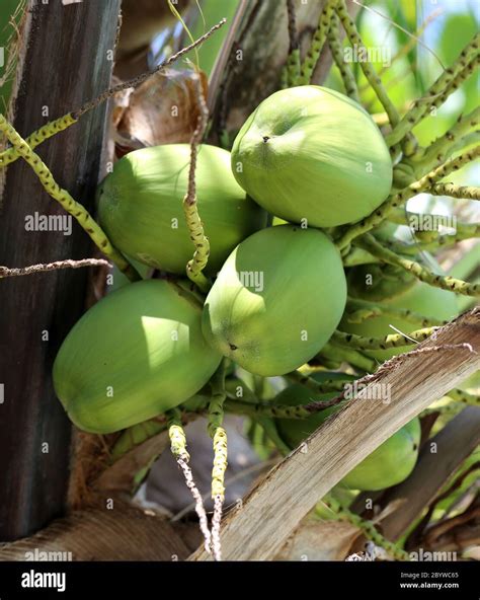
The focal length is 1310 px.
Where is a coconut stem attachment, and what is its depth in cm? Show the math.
Location: (193, 206)
Edges: (197, 80), (197, 285)
Apparent size = 285 - 80 = 205 px
Actual size ≈ 24.0 cm
Depth = focal length * actual size / apparent size = 1310 * 24.0 / 205 = 153.4 cm
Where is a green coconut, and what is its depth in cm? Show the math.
Location: (133, 357)
Edges: (64, 407), (200, 306)
Apparent size = sqrt((200 - 64)^2 + (407 - 306)^2) = 169 px
Actual size ≈ 20.9 cm
Depth = focal length * actual size / apparent size = 1310 * 20.9 / 169 = 162.0 cm
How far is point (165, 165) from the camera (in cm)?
165.2
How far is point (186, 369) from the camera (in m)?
1.616
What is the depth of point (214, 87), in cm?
193.4
